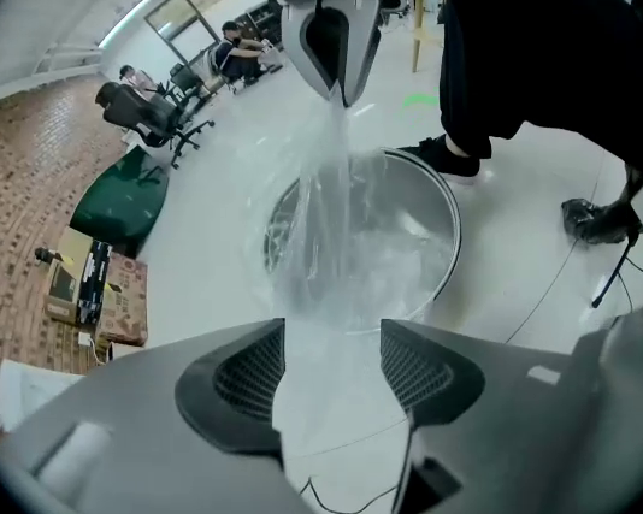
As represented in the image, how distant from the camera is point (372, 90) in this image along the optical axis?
2.303 feet

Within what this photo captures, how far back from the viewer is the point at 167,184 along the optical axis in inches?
60.49

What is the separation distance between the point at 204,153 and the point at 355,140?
145.3 centimetres

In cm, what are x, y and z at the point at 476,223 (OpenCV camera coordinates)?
(40.8, -7.9, 38.4)

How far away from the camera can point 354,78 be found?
111 mm

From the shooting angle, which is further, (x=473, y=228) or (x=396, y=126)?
(x=396, y=126)

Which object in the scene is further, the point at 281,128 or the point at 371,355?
the point at 281,128

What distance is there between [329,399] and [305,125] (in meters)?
1.128

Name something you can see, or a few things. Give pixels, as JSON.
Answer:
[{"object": "basket", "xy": [448, 217]}]

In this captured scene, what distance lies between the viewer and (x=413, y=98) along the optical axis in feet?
1.914

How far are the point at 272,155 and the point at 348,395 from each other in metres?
1.004

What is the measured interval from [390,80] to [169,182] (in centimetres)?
222.9

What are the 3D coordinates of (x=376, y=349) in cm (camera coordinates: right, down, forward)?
(13.0, 22.7, 41.3)

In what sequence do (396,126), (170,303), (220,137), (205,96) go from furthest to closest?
1. (205,96)
2. (220,137)
3. (170,303)
4. (396,126)

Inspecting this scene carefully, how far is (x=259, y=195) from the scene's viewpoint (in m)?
0.757

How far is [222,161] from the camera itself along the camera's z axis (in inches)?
42.11

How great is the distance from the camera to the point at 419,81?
60.2 cm

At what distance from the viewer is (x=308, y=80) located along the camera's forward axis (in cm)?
12.6
